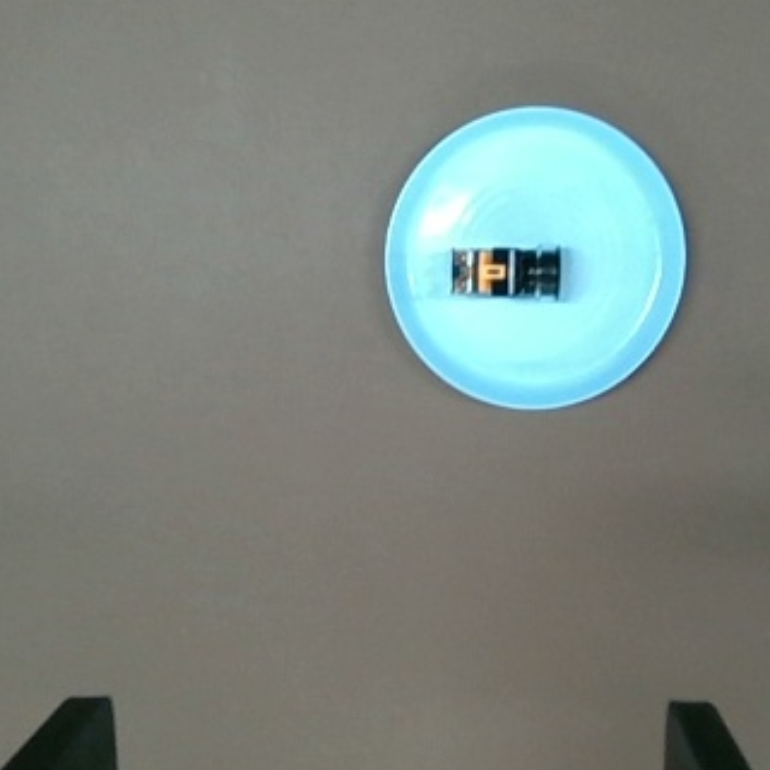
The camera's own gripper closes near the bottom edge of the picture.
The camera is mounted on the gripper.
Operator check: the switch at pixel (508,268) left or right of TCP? Right
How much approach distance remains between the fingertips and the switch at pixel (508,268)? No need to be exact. 41 centimetres
